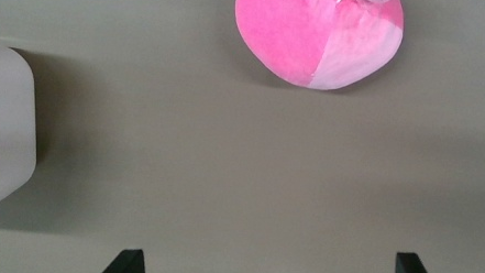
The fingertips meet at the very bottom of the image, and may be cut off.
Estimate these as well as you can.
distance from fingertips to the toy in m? The toy is located 0.280 meters from the end effector's fingertips.
